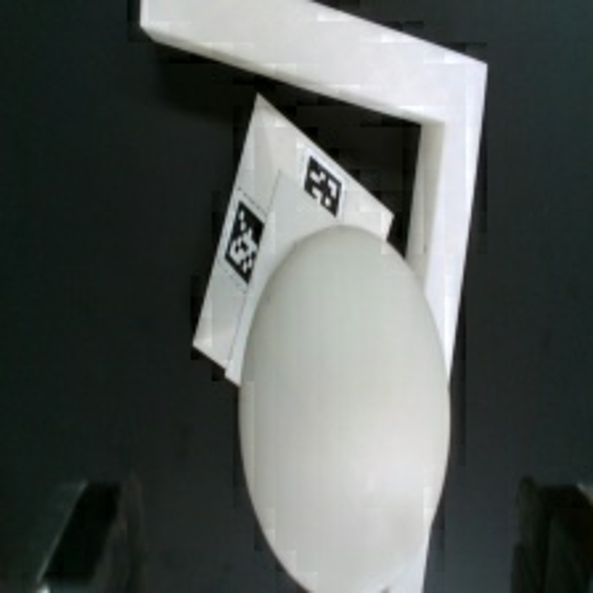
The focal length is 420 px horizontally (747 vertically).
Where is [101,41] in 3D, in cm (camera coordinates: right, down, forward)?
(-10.4, -7.3, 21.9)

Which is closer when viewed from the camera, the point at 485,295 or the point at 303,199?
the point at 303,199

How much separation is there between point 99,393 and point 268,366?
16.3 centimetres

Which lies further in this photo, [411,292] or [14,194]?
[14,194]

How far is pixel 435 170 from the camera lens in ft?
0.737

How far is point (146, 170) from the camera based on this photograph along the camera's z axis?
22.9 cm

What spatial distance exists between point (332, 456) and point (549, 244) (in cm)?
21.9

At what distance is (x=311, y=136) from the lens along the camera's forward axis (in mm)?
239

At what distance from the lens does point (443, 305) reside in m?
0.228

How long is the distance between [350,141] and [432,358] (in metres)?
0.137

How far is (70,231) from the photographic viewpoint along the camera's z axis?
227 mm

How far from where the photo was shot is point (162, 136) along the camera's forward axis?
228 mm

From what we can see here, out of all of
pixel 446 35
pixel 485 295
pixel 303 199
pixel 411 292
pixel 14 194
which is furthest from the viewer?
pixel 485 295

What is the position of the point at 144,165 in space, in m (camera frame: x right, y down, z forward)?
(-0.085, -0.039, 0.229)

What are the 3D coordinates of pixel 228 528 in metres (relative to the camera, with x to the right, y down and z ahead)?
(-0.044, 0.083, 0.260)

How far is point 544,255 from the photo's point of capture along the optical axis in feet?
0.876

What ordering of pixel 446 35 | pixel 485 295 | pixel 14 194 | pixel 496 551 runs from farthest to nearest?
pixel 496 551
pixel 485 295
pixel 446 35
pixel 14 194

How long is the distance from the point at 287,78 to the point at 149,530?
170 millimetres

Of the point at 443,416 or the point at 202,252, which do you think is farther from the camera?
the point at 202,252

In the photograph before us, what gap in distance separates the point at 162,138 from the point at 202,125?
0.071 feet

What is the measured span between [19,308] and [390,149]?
0.699 ft

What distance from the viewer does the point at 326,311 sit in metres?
0.114

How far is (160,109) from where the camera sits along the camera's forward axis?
0.743 ft
